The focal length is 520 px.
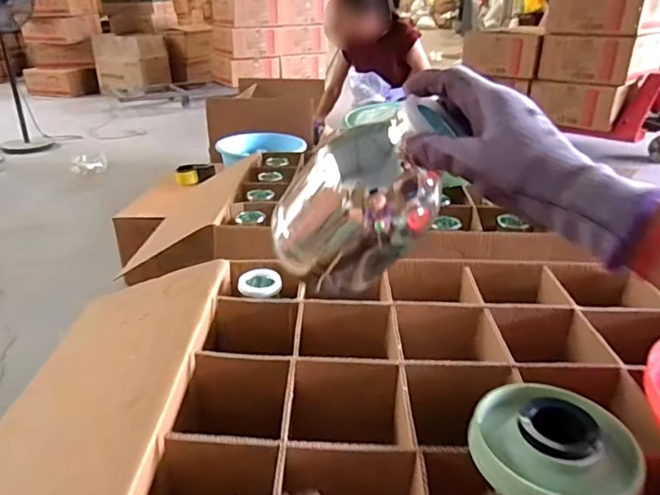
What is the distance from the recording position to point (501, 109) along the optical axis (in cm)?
32.2

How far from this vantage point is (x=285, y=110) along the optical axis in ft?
7.990

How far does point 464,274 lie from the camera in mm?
737

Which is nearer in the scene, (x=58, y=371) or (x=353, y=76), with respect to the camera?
(x=58, y=371)

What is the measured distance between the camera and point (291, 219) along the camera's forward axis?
1.400 feet

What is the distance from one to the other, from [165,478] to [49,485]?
232 mm

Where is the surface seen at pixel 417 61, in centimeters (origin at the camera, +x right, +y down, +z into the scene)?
(40.6, -87.0, 246.5)

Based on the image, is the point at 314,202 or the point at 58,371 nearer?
the point at 314,202

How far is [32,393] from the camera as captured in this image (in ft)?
2.014

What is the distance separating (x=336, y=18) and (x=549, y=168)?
2.591 metres

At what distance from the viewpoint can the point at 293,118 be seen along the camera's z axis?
245.4cm

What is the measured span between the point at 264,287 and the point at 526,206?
431 millimetres

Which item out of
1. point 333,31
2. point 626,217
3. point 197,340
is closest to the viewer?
point 626,217

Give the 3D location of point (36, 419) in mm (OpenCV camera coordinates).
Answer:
(-351, 206, 611)

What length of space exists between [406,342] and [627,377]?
22.5cm

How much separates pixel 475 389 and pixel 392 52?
2.266 m

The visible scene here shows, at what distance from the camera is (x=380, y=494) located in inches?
23.48

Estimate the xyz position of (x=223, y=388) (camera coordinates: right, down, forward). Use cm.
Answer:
(-12.3, 16.4, 60.0)

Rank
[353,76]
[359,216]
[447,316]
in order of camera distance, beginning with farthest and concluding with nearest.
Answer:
[353,76]
[447,316]
[359,216]

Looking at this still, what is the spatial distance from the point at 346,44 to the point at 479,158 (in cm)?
250.5

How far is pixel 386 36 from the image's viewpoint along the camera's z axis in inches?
99.30

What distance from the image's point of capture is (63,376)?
0.644 meters

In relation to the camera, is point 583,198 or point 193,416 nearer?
point 583,198
